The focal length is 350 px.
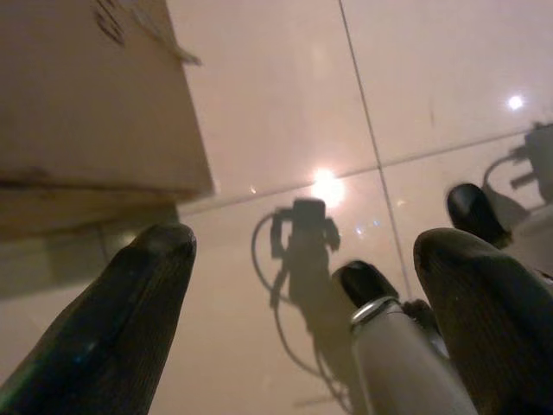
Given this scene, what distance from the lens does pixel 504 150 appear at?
594mm

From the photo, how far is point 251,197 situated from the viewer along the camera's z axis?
2.087 ft

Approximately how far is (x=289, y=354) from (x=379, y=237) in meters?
0.28

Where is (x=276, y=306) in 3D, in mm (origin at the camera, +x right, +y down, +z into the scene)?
(-5, 179, 650)

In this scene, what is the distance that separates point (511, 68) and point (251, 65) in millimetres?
444

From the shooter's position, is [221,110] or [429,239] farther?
[221,110]

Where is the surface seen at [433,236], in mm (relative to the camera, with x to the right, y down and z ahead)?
(43, 7, 97)

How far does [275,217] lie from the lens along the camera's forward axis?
0.64 meters

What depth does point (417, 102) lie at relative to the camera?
60.6 cm

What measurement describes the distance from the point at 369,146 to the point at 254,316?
0.38m

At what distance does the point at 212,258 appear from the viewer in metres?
0.65

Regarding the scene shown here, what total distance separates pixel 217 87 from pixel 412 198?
1.300 ft

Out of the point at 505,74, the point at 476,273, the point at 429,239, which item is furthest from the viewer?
the point at 505,74

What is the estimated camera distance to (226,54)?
0.61m

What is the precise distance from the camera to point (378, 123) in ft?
2.02

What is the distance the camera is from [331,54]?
61.2 centimetres

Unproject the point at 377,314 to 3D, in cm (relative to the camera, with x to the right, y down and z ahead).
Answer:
(12.6, 13.3, 44.8)

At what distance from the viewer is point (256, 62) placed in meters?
0.61

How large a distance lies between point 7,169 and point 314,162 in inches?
18.70

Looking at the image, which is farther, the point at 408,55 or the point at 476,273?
the point at 408,55

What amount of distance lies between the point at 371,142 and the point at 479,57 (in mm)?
229

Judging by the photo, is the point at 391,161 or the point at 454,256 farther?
the point at 391,161

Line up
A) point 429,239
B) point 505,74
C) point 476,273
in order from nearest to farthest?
point 476,273
point 429,239
point 505,74
